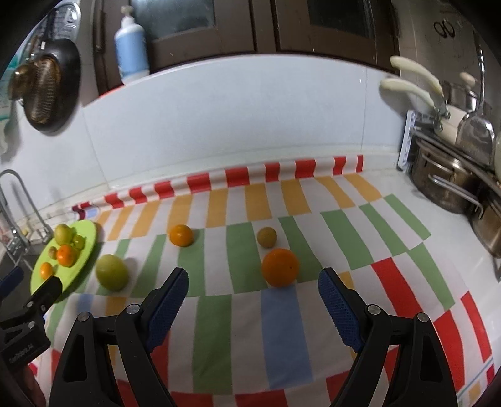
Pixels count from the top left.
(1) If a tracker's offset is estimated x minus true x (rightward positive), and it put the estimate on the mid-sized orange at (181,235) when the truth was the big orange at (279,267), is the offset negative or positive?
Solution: negative
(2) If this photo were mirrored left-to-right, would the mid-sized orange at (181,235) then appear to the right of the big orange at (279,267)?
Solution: yes
